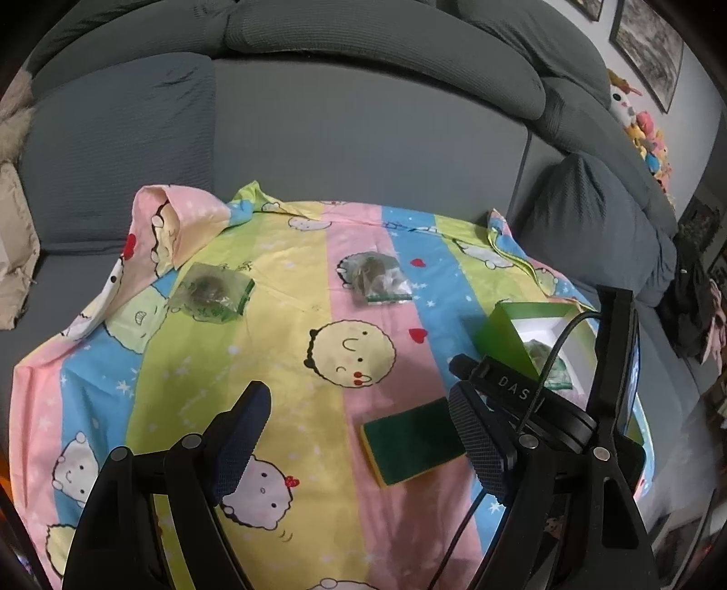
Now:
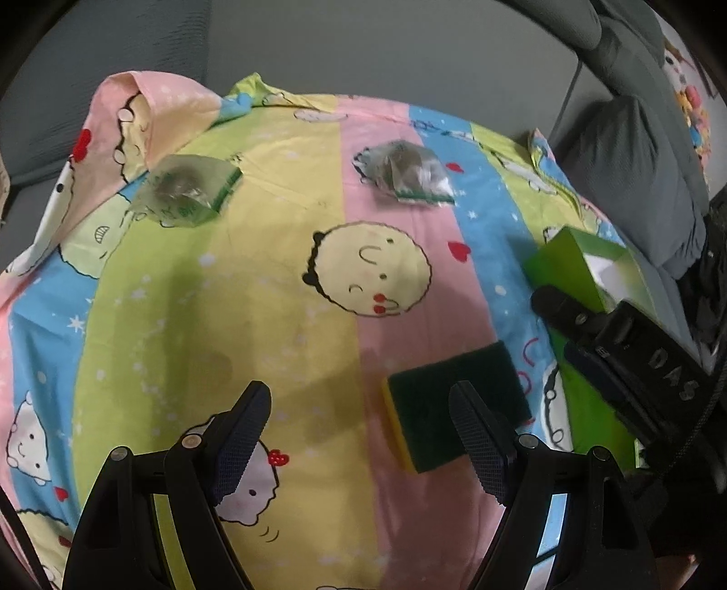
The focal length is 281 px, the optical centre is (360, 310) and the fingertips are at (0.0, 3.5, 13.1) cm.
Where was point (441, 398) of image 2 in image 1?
[400, 436]
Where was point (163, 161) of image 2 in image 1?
[193, 268]
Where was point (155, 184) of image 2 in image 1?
[190, 288]
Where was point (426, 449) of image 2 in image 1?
[394, 473]
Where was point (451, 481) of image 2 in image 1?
[418, 497]
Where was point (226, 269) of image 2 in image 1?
[248, 356]
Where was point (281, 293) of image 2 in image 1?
[290, 373]
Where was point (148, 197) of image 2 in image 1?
[185, 298]
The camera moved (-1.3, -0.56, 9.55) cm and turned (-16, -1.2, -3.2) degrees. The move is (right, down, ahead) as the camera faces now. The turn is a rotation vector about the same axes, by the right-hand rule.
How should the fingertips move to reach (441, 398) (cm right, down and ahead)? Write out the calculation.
Match in image 1: (400, 436)
Lens distortion: too large to triangulate
Depth ≈ 15.8 cm
Right of the camera ≈ 4.9 cm
Down from the camera ≈ 5.3 cm
Offset = (right, down, depth) - fingertips = (4.9, 5.3, 15.8) - (0.0, 3.5, 13.1) = (4.9, 1.8, 2.7) cm
If I closed now, would that point be between the fingertips? no
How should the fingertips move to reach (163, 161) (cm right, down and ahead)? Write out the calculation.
Match in image 1: (193, 268)
Lens distortion: too large to triangulate
Depth ≈ 18.3 cm
Right of the camera ≈ -18.2 cm
Down from the camera ≈ -13.7 cm
Offset = (right, down, depth) - fingertips = (-18.2, -13.7, 18.3) - (0.0, 3.5, 13.1) = (-18.2, -17.2, 5.2) cm
If I closed now, would that point be between the fingertips? no
